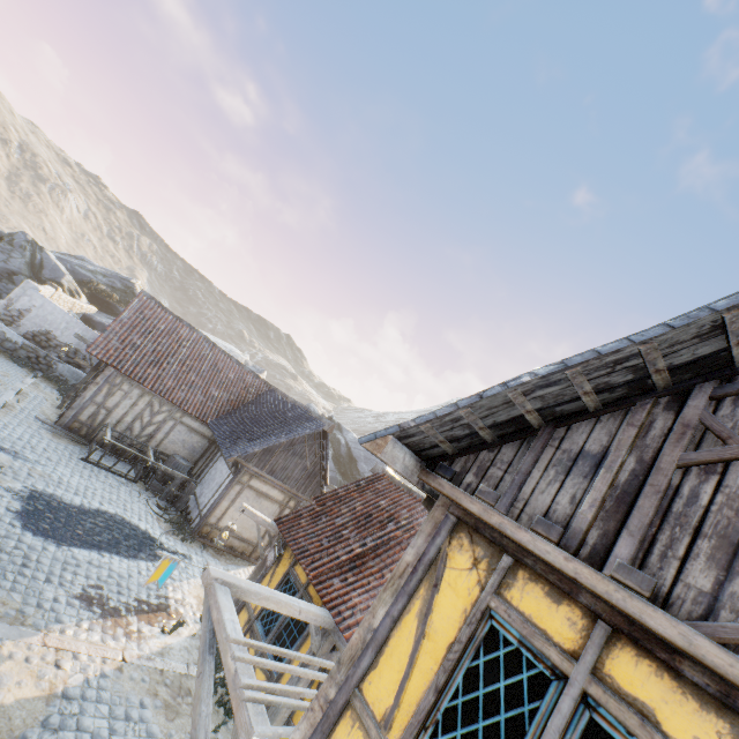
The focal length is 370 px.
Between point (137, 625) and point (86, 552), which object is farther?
point (86, 552)

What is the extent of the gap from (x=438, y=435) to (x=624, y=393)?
5.33 ft

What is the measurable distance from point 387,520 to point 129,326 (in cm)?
1350

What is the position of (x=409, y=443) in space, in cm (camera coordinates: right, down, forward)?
(42, 78, 389)

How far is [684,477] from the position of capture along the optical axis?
255cm

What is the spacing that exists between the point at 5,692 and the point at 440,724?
673 cm

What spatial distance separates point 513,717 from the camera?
8.43 feet

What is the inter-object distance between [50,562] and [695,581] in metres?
11.1

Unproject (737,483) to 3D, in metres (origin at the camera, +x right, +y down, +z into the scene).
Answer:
(2.34, 0.73, 2.36)

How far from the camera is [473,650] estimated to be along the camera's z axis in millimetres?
2963

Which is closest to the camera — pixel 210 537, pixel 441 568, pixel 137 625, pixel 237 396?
pixel 441 568

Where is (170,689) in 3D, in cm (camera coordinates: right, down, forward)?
(-388, 624, 720)

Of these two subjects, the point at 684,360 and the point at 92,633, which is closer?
the point at 684,360

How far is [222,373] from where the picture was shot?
60.7 feet

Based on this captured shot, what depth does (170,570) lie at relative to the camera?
5.85 metres

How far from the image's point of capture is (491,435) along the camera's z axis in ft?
11.8

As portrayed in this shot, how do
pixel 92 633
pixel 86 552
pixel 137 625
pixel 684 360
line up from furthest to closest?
pixel 86 552 > pixel 137 625 > pixel 92 633 > pixel 684 360

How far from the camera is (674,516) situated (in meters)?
2.46

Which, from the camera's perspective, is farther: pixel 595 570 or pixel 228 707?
pixel 228 707

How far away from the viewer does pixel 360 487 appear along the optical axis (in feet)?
37.3

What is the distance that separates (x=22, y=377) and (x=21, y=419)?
4772mm

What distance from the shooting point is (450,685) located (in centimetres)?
292

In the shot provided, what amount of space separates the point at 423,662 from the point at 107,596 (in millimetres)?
8520
